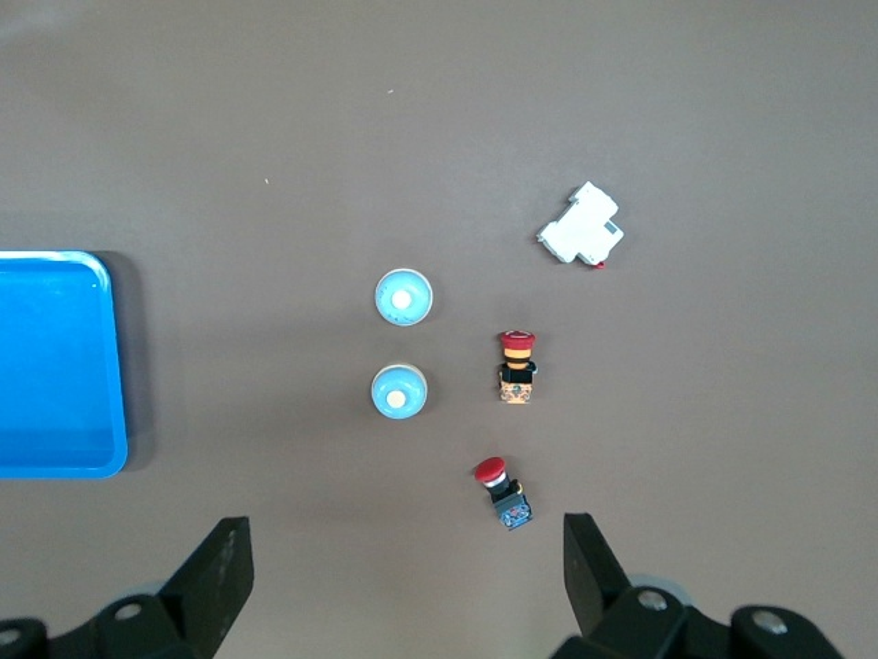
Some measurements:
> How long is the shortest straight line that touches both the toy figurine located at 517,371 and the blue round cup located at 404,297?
3 in
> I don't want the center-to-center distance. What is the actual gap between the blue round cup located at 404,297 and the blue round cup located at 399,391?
2 in
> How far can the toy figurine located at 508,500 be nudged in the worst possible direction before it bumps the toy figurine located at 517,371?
3 in
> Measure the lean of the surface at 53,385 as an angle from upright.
89°
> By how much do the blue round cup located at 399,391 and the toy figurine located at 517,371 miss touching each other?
3 in
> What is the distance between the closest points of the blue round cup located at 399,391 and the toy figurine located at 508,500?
4 in
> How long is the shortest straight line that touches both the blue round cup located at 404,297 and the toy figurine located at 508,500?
7 in
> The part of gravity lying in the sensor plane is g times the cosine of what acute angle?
81°
